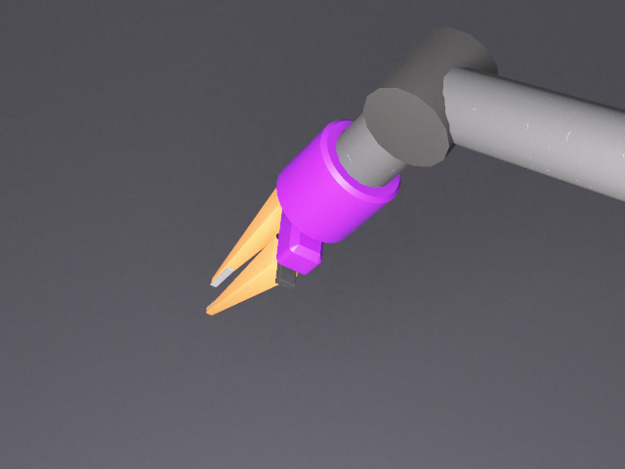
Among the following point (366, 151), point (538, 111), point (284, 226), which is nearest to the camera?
point (538, 111)

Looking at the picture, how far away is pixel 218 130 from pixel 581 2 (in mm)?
539

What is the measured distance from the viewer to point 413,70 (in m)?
0.603

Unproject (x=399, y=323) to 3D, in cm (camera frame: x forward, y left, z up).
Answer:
(111.0, -9.2, -9.4)

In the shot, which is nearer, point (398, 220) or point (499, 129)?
point (499, 129)

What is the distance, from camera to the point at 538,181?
123.3 centimetres

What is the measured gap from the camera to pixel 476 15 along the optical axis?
4.716ft

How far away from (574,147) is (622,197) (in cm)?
3.5

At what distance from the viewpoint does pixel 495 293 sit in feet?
3.709

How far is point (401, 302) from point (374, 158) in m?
0.500

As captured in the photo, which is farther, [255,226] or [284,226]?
[255,226]

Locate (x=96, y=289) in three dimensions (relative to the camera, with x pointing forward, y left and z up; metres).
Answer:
(1.159, 0.239, -0.061)

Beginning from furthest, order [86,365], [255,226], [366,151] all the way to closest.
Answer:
[86,365] > [255,226] > [366,151]

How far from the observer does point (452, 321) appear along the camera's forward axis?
3.638 feet

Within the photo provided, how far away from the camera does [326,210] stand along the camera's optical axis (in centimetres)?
67.4

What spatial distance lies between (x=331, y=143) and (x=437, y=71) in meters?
0.095

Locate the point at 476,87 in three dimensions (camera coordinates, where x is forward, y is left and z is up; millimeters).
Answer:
(585, -91, 82)

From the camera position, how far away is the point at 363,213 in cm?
67.6

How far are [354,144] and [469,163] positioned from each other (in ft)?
2.058

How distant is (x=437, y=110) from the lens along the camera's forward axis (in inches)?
23.25

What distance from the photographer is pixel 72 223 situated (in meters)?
1.224
